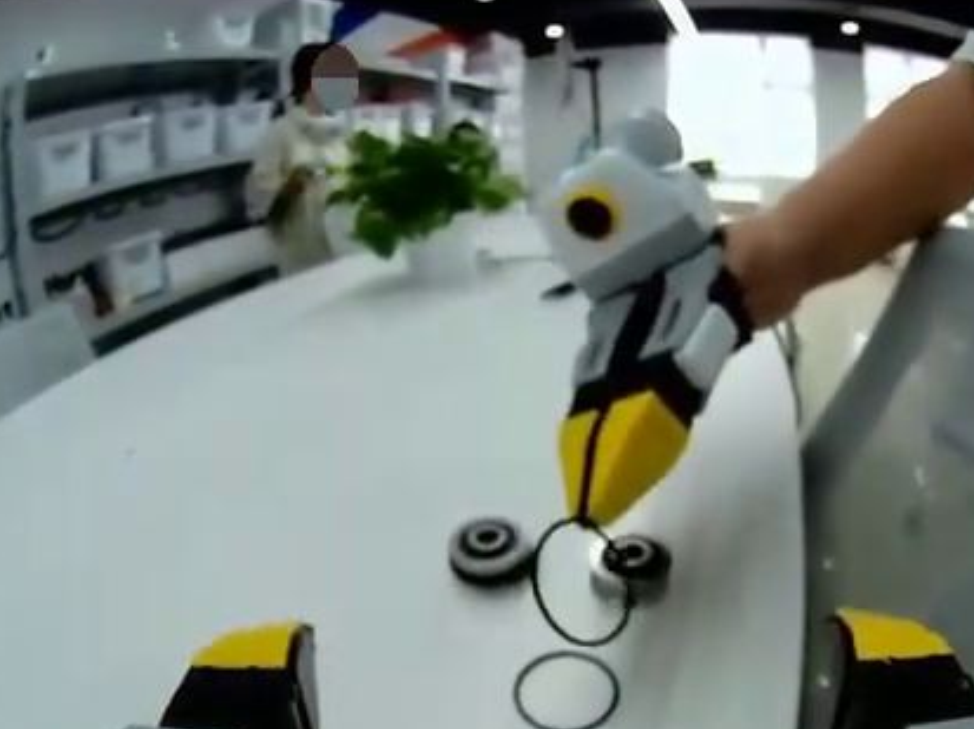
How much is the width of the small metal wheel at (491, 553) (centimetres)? Approx. 4.4 centimetres
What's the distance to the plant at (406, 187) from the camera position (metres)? Approx. 0.783 metres
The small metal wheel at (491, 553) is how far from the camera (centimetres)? Approx. 24.2 centimetres
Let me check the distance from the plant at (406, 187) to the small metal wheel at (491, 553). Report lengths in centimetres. Approx. 73.0 centimetres
